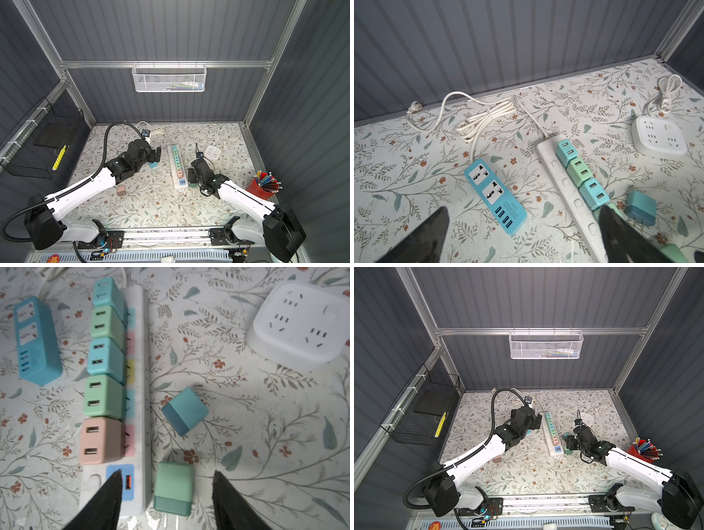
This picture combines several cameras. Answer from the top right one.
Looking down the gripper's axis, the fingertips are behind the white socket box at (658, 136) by 24.8 cm.
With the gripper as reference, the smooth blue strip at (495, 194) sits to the left.
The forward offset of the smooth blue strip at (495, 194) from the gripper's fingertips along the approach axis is 15.7 cm.
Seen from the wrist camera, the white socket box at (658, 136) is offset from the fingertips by 32.6 cm to the right.
